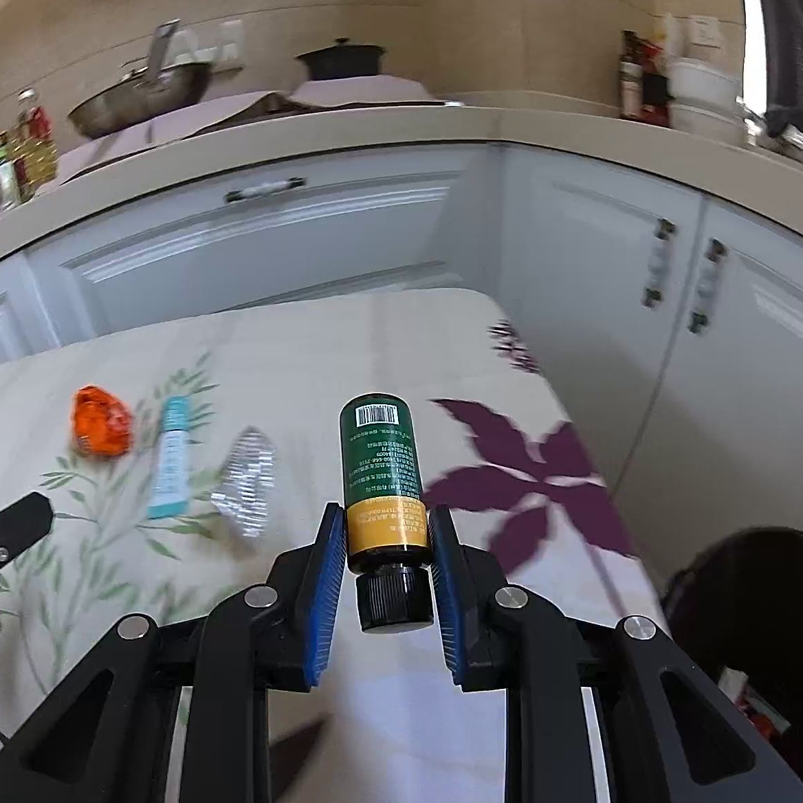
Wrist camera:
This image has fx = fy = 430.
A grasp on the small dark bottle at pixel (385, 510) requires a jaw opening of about 2.1 centimeters.
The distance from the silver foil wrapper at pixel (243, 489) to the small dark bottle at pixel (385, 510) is 10.6 centimeters.
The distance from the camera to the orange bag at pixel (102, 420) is 22.0 centimeters.
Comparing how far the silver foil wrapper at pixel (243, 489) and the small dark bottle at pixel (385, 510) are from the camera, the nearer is the small dark bottle.
